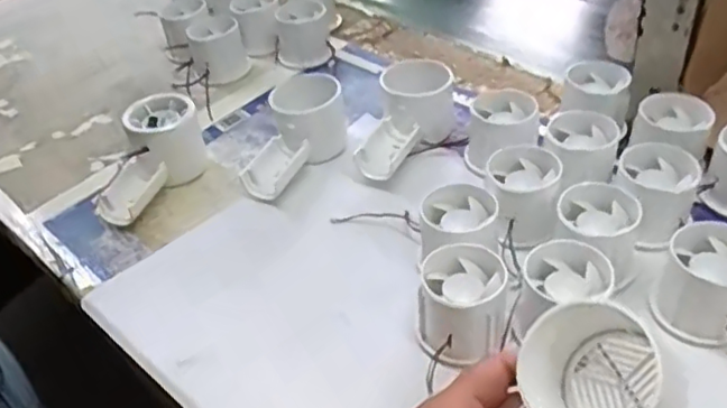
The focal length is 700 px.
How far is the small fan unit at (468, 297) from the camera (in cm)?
42.7
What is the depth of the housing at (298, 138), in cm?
56.6
